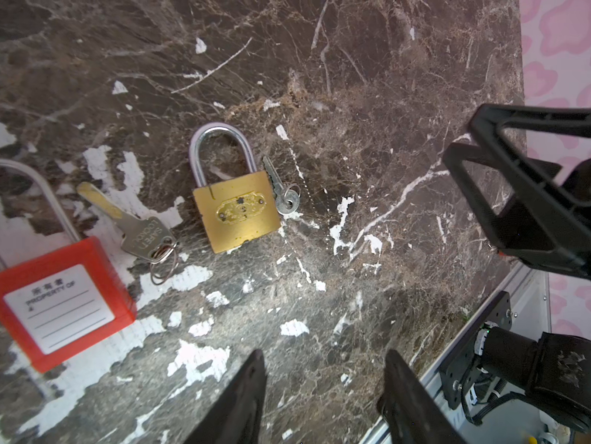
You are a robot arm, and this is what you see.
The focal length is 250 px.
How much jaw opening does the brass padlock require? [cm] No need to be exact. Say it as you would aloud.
four centimetres
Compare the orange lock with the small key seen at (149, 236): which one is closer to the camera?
the orange lock
